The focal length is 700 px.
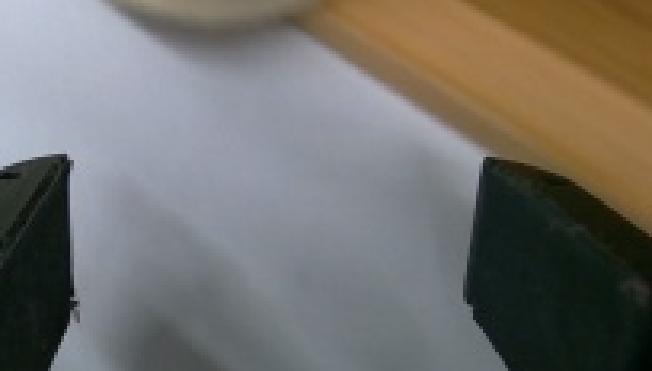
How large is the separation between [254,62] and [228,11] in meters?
0.012

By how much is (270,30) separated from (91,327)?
2.77 inches

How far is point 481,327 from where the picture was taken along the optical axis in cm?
11.9

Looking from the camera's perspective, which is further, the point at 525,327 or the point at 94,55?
the point at 94,55

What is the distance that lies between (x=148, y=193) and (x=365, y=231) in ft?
0.133

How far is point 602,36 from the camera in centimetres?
14.6

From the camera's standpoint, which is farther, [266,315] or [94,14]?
[94,14]

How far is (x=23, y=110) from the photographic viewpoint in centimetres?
13.3

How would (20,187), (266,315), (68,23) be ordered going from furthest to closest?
(68,23) > (266,315) > (20,187)

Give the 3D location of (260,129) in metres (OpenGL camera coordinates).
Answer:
(-0.013, 0.011, -0.135)

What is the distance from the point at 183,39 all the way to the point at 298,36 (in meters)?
0.024

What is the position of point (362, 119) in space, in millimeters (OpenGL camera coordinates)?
(7, 13, -138)

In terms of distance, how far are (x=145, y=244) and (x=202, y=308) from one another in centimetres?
1.6

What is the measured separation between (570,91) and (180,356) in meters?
0.084

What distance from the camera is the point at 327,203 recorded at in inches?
5.13

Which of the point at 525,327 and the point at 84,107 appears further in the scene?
the point at 84,107

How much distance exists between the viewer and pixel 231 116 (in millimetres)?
136

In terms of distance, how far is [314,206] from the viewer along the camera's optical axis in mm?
130

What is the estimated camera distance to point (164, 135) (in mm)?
133

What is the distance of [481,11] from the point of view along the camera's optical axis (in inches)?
5.57

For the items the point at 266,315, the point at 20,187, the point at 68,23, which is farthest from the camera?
the point at 68,23

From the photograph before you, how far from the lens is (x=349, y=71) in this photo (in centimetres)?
14.3

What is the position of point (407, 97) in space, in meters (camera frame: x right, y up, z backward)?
(0.015, 0.017, -0.140)
